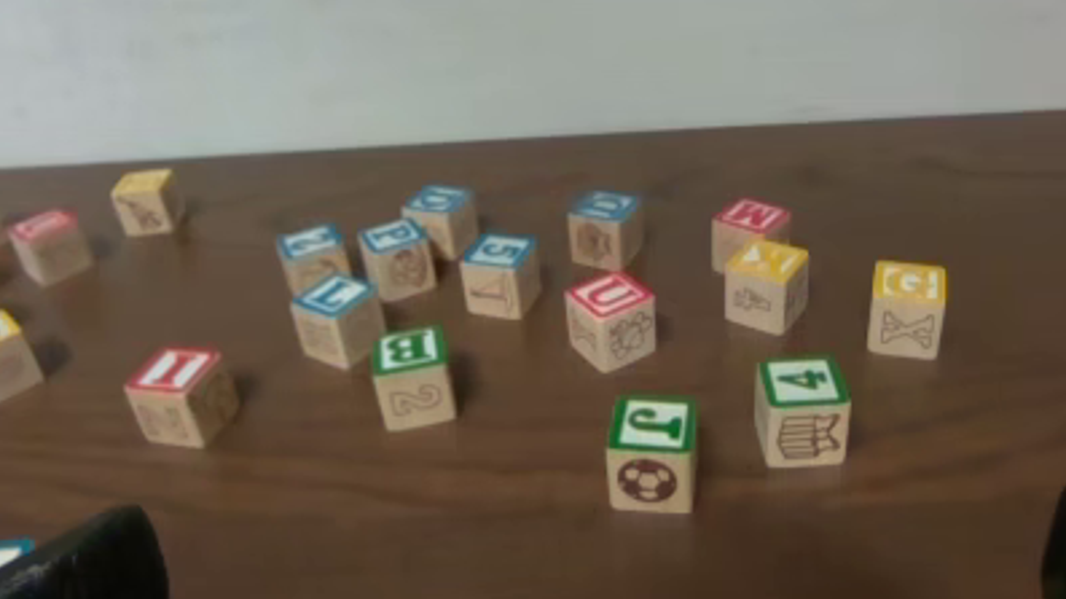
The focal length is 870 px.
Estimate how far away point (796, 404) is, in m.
0.323
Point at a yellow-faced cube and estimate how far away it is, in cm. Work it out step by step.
Position in the image: (906, 320)
Opposite edges: (903, 356), (912, 263)
Span in the image = √((912 - 903)² + (356 - 263)²) = 93 px
Actual span ≈ 4.2 cm
Distance = focal length × actual span / span in the image = 870 × 4.2 / 93 = 39.3 cm
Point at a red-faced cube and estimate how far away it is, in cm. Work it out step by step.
Position in the image: (613, 337)
Opposite edges: (610, 275), (610, 369)
Span in the image = 369 - 275 = 94 px
Actual span ≈ 4.3 cm
Distance = focal length × actual span / span in the image = 870 × 4.3 / 94 = 39.8 cm
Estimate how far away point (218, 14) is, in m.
0.597
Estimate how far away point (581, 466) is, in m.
0.346
